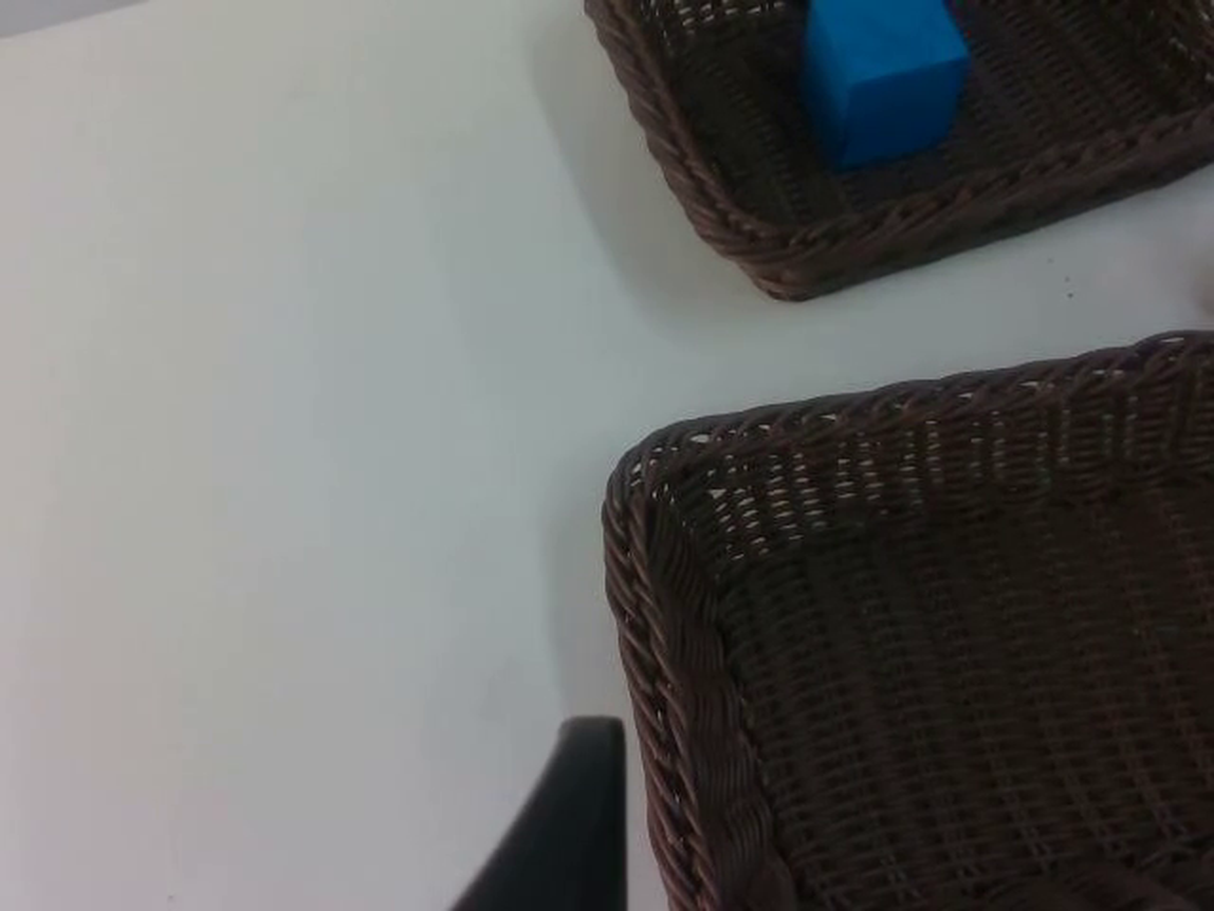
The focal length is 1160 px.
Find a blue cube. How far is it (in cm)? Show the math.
Position in the image: (886, 61)
Opposite edges: (803, 84), (962, 84)
Size in the image = 962 - 803 = 159 px
Actual size ≈ 6.5 cm
Depth = focal length · actual size / size in the image = 1160 · 6.5 / 159 = 47.4 cm
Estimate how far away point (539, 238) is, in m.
0.51
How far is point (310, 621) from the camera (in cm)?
43.3
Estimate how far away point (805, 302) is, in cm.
48.9
